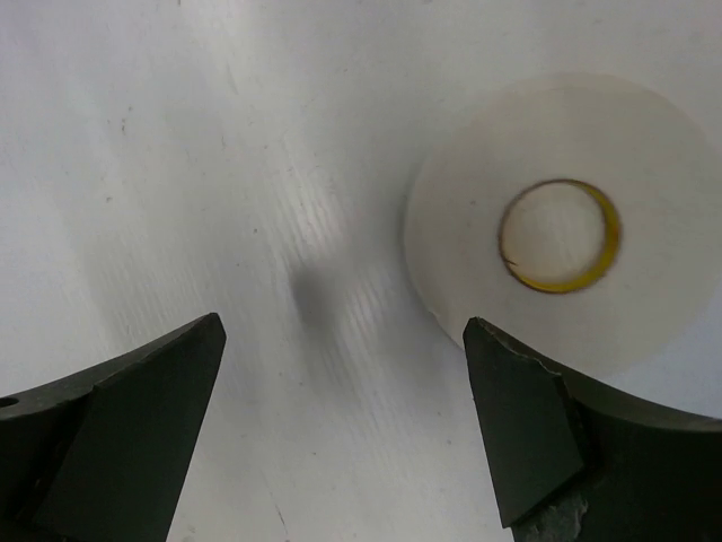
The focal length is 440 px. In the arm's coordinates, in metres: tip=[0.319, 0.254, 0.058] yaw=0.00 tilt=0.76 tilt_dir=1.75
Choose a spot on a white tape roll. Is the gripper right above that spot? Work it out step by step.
White tape roll: at (600, 130)
Going straight down, the gripper lands at: (361, 305)
Offset right in the image ≈ 0.087 m
Offset up in the image ≈ 0.068 m
Image right, in the arm's axes = (cos(yaw), sin(yaw)) = (cos(0.00), sin(0.00)) = (1.000, 0.000)
Image up, in the arm's axes = (-sin(yaw), cos(yaw)) = (0.000, 1.000)
Move = offset right × image right + offset up × image up = 0.087 × (1.000, 0.000) + 0.068 × (0.000, 1.000) = (0.087, 0.068) m
New position = tip + move = (0.319, 0.254) + (0.087, 0.068) = (0.406, 0.322) m
Distance to move = √(0.087² + 0.068²) = 0.110 m
Lined up (within 0.02 m)? 0.110 ≥ 0.02, so no
